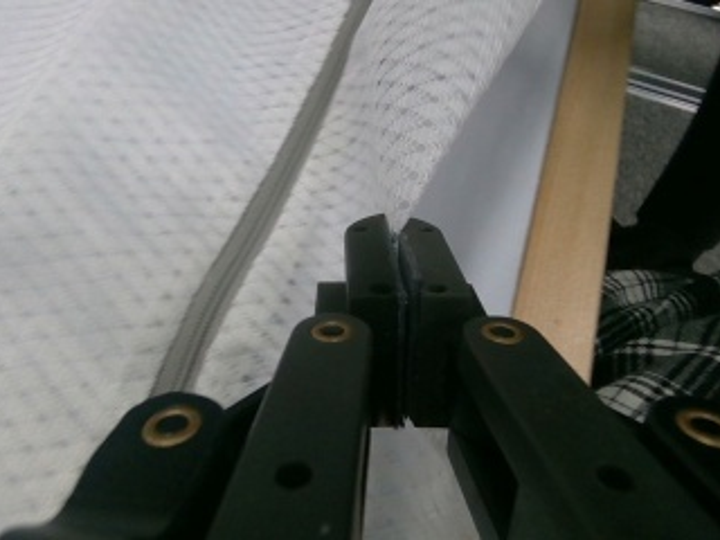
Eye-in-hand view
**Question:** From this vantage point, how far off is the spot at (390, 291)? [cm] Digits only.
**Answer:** 8.6

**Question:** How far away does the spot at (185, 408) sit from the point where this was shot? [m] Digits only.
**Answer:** 0.062

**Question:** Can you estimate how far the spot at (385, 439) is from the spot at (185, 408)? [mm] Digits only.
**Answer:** 66

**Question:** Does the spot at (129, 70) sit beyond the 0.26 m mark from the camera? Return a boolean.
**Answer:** false

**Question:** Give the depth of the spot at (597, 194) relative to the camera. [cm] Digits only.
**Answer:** 17.8

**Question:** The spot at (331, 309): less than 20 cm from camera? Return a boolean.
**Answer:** true

